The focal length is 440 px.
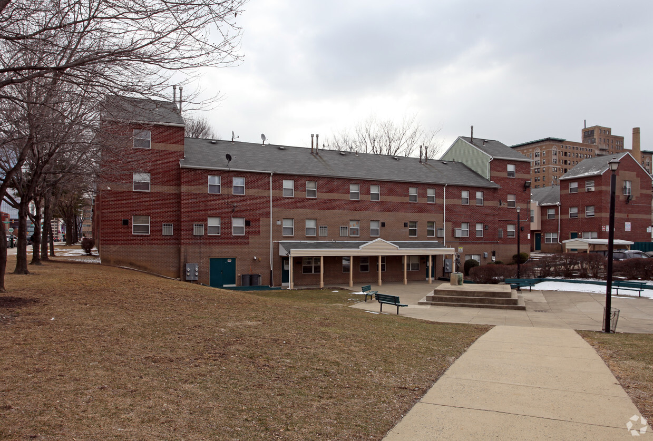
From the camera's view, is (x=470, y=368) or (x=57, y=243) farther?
(x=57, y=243)

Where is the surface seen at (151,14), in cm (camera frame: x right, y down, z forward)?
(-312, -367, 779)

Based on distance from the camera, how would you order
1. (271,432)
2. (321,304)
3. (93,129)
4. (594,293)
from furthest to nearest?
(594,293) > (321,304) > (93,129) > (271,432)

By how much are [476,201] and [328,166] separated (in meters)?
13.9

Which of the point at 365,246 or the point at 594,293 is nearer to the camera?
the point at 594,293

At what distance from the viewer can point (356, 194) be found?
3359cm

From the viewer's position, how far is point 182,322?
992 cm

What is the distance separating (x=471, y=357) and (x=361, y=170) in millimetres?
25760

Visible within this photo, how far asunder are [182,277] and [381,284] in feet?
45.9

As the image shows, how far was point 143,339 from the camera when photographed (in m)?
8.22

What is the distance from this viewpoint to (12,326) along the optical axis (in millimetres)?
8266

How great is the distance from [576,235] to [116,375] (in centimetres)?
5391

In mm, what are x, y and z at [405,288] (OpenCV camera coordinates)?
(5389, 4635, 29797)

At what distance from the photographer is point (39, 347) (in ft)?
23.9

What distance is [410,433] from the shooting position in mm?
5508

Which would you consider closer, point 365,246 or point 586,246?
point 365,246

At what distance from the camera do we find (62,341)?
771 cm

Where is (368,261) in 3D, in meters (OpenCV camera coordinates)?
(3.23, 3.11, 33.50)

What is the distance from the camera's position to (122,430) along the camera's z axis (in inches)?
193

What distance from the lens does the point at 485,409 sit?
6.48m

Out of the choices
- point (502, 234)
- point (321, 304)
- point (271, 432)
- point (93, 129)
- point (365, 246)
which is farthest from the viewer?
point (502, 234)

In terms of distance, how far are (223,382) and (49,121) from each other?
29.0 feet

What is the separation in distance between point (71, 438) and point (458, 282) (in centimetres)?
2168
